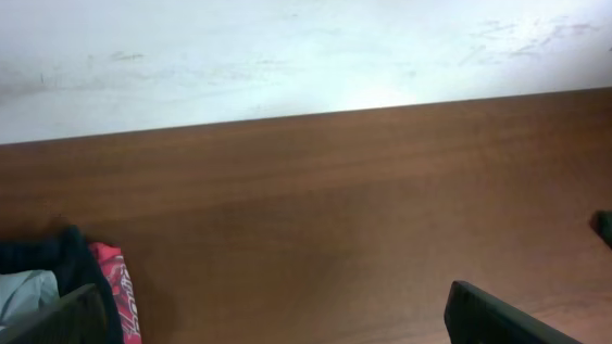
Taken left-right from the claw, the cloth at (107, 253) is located 0.228 m to the left.
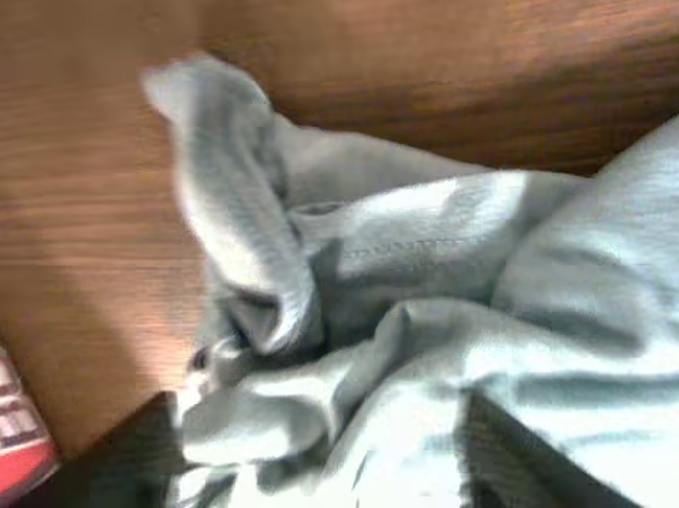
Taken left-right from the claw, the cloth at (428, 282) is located 0.027 m to the right.
